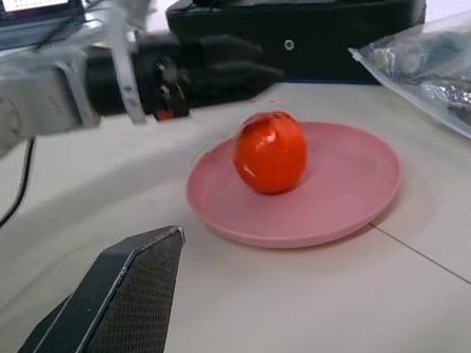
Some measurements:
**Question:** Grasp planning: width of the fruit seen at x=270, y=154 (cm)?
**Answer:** roughly 6.7 cm

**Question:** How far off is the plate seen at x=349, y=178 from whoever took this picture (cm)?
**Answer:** It's 40.7 cm away.

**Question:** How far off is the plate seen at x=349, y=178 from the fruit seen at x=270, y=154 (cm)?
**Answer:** 8.9 cm or so.

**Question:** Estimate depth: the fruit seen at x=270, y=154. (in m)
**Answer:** 0.368 m or so.

